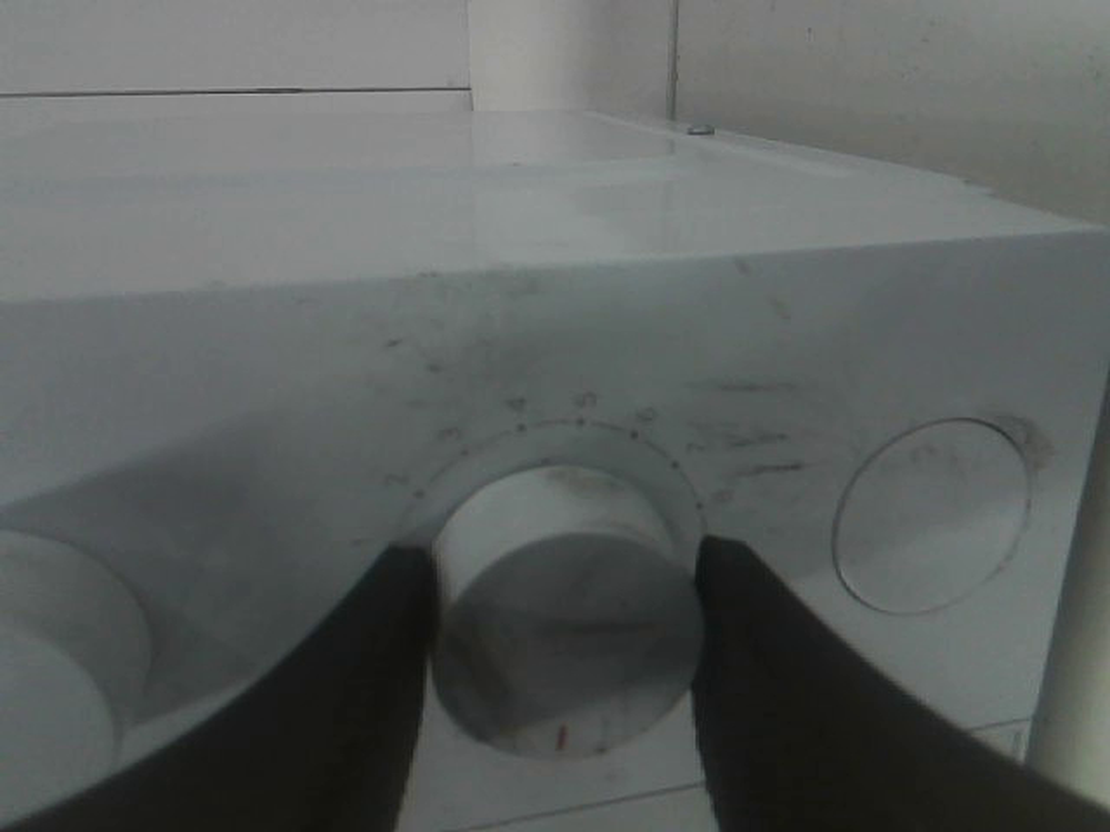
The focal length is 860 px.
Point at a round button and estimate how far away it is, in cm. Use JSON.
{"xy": [933, 515], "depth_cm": 14.0}
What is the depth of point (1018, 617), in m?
0.152
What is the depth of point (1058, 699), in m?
0.181
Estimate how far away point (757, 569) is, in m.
0.106
